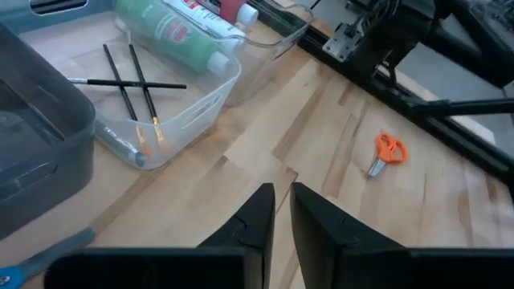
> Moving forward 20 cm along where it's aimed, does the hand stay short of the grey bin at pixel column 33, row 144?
no
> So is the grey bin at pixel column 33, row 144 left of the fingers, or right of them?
left
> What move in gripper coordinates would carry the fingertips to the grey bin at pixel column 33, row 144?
21.7 cm left, then 2.3 cm down, then 12.5 cm forward
